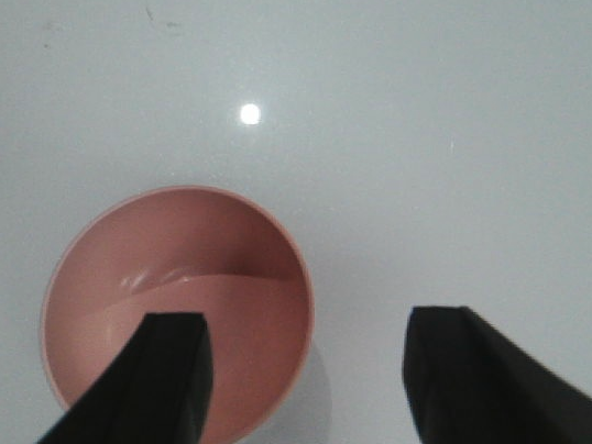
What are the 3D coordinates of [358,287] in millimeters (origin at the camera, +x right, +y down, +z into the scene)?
(38, 39, 329)

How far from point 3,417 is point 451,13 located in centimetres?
39.0

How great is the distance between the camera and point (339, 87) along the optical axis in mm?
375

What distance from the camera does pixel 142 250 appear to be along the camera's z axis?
0.31 meters

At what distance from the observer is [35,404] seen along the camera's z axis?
31.3 cm

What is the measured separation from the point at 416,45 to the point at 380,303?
18.8 centimetres

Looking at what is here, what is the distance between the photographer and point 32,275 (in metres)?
0.34

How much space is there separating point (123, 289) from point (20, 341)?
74 mm

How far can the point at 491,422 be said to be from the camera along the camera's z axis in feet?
0.27

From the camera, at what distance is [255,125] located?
1.202 feet

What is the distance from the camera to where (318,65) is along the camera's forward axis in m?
0.38

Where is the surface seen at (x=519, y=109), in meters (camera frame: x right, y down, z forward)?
(0.152, -0.076, 0.367)

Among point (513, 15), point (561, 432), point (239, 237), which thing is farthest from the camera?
point (513, 15)

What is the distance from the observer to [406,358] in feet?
0.37

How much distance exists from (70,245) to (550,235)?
0.28 metres

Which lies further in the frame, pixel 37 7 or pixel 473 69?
pixel 37 7

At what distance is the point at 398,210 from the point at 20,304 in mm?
239

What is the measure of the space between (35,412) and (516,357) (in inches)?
11.83

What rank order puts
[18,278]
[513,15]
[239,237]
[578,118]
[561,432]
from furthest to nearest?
1. [513,15]
2. [578,118]
3. [18,278]
4. [239,237]
5. [561,432]

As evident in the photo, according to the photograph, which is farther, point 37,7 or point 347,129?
point 37,7

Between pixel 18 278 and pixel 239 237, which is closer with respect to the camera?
pixel 239 237

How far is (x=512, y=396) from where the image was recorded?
0.08m

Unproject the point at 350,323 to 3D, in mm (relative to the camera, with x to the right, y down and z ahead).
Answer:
(32, 60, 322)
